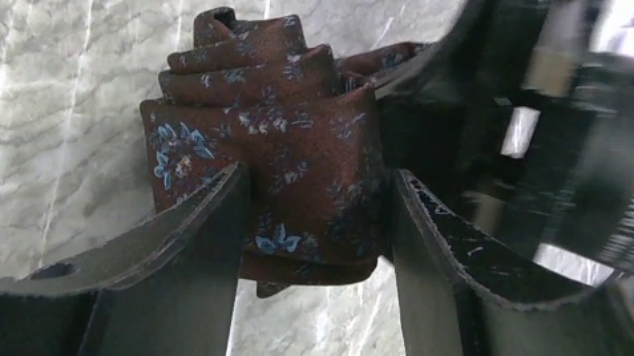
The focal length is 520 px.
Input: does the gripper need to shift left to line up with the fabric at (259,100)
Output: yes
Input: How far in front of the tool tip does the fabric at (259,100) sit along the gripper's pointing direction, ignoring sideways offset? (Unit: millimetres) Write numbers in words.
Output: thirteen millimetres
